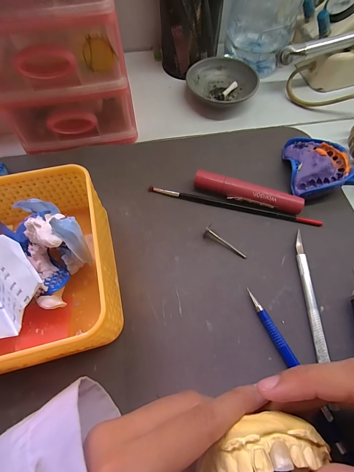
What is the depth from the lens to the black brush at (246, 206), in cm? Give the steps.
Edges: (149, 187), (320, 221)
Real span across the line of sight ~ 17.6 cm
Apparent span = sqrt((320 - 149)**2 + (221 - 187)**2) = 174 px
Focal length ~ 240 px
Distance from the camera = focal length * real span / apparent span = 240 * 17.6 / 174 = 24.3 cm
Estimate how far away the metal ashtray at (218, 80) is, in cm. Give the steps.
Edges: (185, 81), (259, 81)
Real span across the line of sight ~ 9.6 cm
Apparent span = 259 - 185 = 74 px
Distance from the camera = focal length * real span / apparent span = 240 * 9.6 / 74 = 31.1 cm
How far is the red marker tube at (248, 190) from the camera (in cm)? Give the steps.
Edges: (194, 177), (303, 207)
Real span across the line of sight ~ 11.2 cm
Apparent span = sqrt((303 - 194)**2 + (207 - 177)**2) = 113 px
Distance from the camera = focal length * real span / apparent span = 240 * 11.2 / 113 = 23.8 cm
